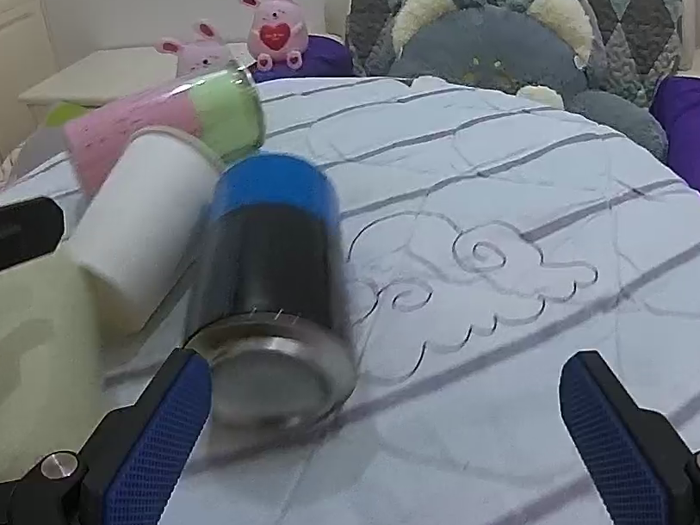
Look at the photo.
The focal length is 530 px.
Rotate this image 180 degrees: would the plush toy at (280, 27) then appear higher than the blue-capped black canister?
no

Advising a photographer using on-camera flash on two matching objects: which risks being underexposed, the blue-capped black canister or the plush toy?
the plush toy

Suppose the plush toy were placed in the blue-capped black canister's spot. Would it appear smaller in the camera image than it does now?
no

